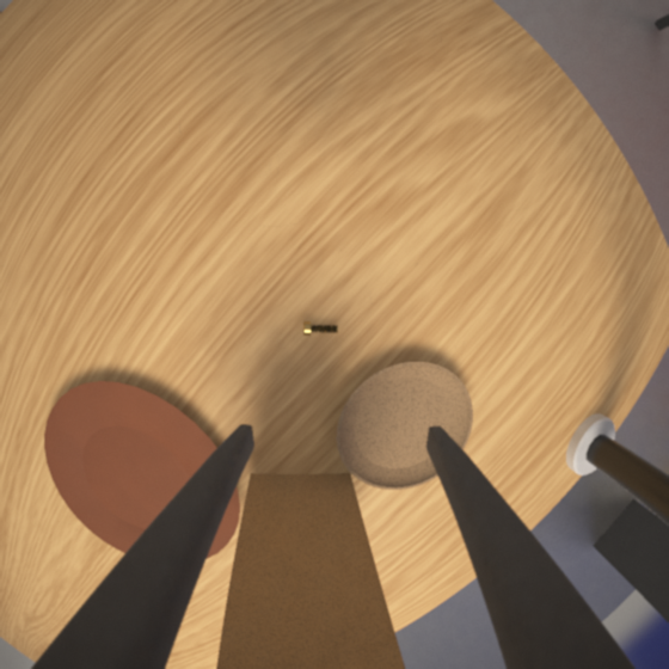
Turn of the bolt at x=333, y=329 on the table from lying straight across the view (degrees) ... 2
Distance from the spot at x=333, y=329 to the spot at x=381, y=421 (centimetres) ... 10
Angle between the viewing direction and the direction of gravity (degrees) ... 12
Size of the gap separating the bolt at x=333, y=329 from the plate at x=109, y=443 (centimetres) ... 13
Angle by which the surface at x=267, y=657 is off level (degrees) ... 90
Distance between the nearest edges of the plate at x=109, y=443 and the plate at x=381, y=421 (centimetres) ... 11
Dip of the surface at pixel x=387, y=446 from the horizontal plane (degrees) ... 0
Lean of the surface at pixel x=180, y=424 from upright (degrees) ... 81
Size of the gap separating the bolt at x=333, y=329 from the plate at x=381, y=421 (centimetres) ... 5
